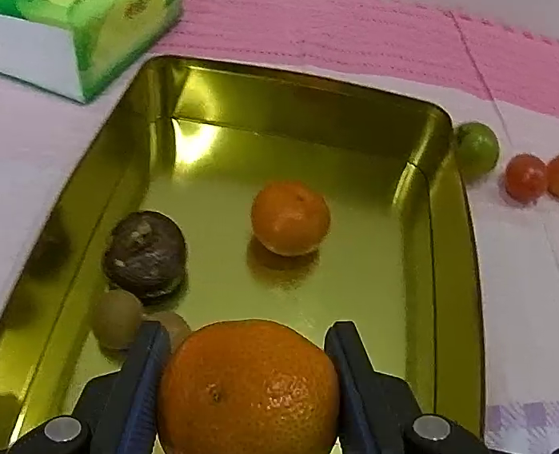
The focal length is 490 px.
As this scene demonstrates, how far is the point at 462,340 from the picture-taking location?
0.19 m

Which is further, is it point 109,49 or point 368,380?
point 109,49

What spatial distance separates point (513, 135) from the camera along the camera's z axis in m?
0.34

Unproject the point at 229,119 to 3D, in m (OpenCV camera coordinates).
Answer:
(-0.030, -0.064, 0.290)

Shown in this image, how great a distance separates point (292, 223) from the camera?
0.733 feet

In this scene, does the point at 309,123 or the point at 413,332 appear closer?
the point at 413,332

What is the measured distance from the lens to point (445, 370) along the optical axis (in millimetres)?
202

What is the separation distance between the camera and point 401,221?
0.879 feet

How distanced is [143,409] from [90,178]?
149 mm

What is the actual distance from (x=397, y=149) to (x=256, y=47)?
147mm

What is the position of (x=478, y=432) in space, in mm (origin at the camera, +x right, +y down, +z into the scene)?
(69, 71, 150)

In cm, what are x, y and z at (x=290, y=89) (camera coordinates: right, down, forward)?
(0.7, -7.6, 26.8)

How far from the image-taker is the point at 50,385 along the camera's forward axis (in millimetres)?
184

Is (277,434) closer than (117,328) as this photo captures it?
Yes

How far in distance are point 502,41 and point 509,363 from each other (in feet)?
1.11

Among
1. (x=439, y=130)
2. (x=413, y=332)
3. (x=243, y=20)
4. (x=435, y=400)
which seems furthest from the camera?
(x=243, y=20)

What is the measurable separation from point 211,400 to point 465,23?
46.2 cm

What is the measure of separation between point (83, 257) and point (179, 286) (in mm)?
47

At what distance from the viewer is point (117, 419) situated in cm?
8.0

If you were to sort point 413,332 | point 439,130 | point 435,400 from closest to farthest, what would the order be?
point 435,400 → point 413,332 → point 439,130

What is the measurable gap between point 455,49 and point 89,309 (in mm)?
366

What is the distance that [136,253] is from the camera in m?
0.21

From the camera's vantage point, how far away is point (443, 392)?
0.650 feet
